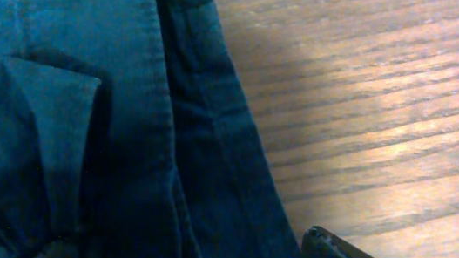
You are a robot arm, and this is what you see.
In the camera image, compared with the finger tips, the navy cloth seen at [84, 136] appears higher.
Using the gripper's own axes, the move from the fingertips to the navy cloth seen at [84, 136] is 35 mm left, 32 mm up and 15 mm forward.
